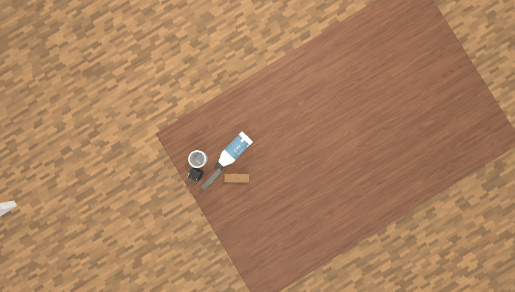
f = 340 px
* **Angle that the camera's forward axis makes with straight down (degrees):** 1
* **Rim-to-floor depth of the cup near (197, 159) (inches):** 3
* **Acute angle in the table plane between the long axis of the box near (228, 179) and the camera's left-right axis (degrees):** 1
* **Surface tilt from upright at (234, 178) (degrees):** 90
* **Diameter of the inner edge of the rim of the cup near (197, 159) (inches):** 2
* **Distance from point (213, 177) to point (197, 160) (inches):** 4
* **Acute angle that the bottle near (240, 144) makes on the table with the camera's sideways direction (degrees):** 46
